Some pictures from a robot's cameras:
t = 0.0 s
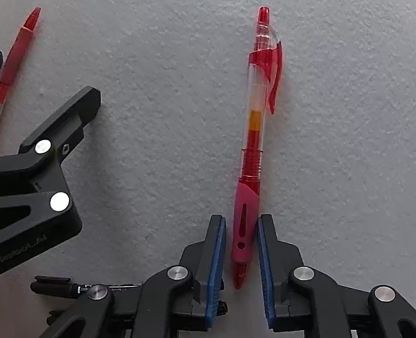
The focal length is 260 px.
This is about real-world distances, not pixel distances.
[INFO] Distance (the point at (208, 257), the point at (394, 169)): 10.2 centimeters
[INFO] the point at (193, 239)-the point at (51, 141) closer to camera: The point at (51, 141)
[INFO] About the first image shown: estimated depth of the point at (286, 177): 11.7 centimeters
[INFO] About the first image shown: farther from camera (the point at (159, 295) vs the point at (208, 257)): The point at (208, 257)
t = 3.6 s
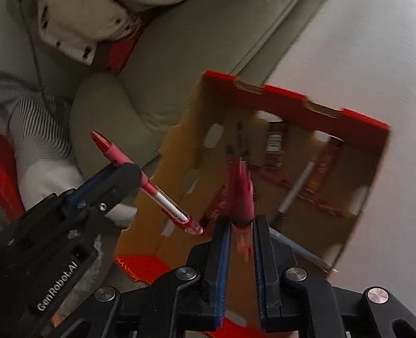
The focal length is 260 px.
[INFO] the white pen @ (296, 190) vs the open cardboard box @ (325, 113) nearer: The open cardboard box
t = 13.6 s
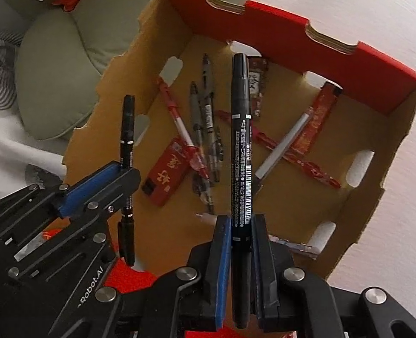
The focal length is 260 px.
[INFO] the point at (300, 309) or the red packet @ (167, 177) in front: The point at (300, 309)
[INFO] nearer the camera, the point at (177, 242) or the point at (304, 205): The point at (304, 205)
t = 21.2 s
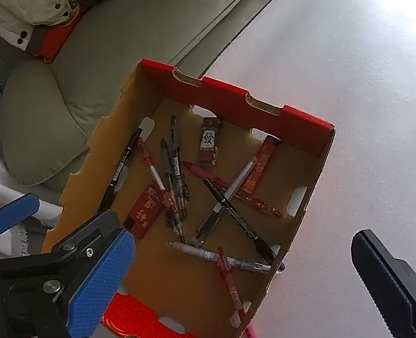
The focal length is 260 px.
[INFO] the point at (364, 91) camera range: 30.5 centimeters
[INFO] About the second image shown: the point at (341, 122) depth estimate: 24.3 centimeters
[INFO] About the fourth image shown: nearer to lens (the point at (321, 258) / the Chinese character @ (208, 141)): The point at (321, 258)
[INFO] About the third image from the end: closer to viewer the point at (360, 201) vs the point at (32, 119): The point at (360, 201)
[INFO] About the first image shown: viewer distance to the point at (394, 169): 10.9 centimeters
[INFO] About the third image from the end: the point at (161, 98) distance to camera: 63.1 centimeters
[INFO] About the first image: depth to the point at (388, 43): 10.2 centimeters
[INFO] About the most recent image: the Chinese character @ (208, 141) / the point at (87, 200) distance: 18.1 centimeters
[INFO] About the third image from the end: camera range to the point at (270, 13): 57.2 centimeters
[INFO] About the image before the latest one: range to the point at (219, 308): 6.5 centimeters
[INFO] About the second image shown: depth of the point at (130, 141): 64.4 centimeters
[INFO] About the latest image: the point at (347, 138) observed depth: 29.8 centimeters
